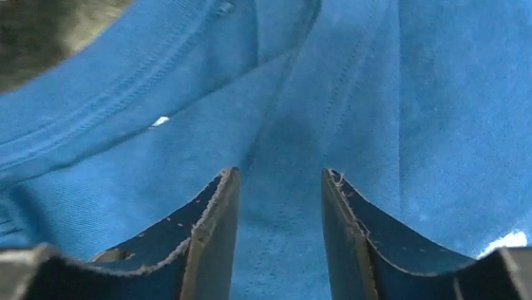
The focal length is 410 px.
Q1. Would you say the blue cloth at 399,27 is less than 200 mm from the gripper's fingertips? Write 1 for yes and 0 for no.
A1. 1

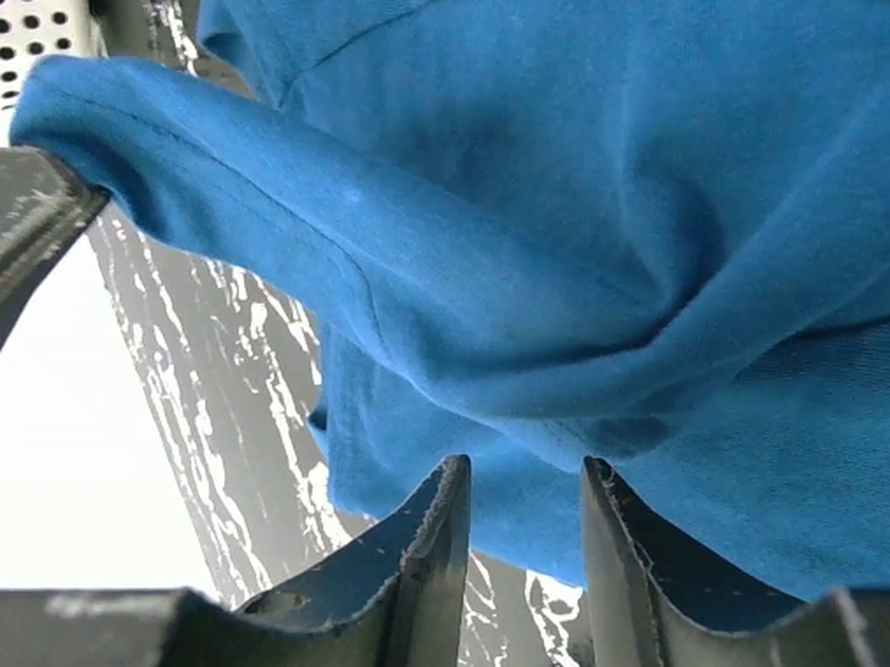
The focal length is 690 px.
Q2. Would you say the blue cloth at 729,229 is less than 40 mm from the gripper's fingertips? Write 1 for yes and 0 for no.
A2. 0

